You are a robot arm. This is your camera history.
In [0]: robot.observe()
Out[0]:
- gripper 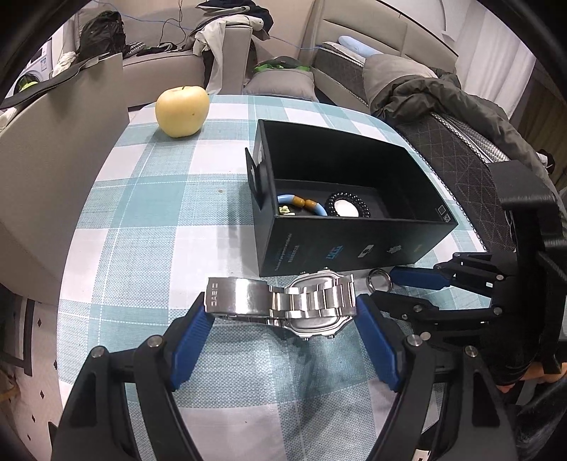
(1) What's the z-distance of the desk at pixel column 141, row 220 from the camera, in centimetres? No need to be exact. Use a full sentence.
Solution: The depth of the desk at pixel column 141, row 220 is 17 centimetres.
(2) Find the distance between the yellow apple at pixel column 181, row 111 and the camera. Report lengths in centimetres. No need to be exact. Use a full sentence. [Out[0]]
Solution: Seen from the camera, the yellow apple at pixel column 181, row 111 lies at a depth of 21 centimetres.
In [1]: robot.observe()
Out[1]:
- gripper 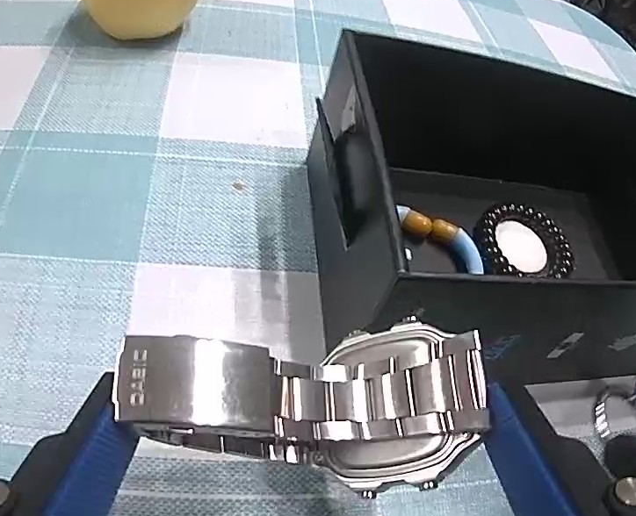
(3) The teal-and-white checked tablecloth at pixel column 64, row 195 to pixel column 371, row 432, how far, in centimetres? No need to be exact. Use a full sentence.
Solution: In the real scene, the teal-and-white checked tablecloth at pixel column 64, row 195 and pixel column 371, row 432 are separated by 16 centimetres, point to point.
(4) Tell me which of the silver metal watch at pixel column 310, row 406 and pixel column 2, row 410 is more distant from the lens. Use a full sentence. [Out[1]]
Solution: Of the silver metal watch at pixel column 310, row 406 and pixel column 2, row 410, the more distant from the viewpoint is pixel column 2, row 410.
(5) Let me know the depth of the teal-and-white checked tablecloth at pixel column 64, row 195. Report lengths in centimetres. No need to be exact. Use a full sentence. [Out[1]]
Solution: The teal-and-white checked tablecloth at pixel column 64, row 195 appears at a camera distance of 21 centimetres.
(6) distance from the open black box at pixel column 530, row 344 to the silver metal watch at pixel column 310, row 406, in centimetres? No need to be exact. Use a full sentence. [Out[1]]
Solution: A string stretched from the open black box at pixel column 530, row 344 to the silver metal watch at pixel column 310, row 406 would measure 9 centimetres.
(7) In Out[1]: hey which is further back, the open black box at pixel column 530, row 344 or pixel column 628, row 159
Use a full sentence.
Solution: Between the open black box at pixel column 530, row 344 and pixel column 628, row 159, the object deeper in the scene is pixel column 628, row 159.
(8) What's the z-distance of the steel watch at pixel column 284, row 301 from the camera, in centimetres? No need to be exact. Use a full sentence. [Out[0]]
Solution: The camera is separated from the steel watch at pixel column 284, row 301 by 11 centimetres.
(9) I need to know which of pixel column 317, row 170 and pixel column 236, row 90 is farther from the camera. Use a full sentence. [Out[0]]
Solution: Of pixel column 317, row 170 and pixel column 236, row 90, the more distant from the viewpoint is pixel column 236, row 90.
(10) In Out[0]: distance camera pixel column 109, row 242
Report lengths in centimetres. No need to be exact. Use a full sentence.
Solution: From the lens, pixel column 109, row 242 is about 15 centimetres away.
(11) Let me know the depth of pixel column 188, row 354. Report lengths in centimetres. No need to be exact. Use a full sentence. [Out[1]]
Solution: The depth at pixel column 188, row 354 is 10 centimetres.
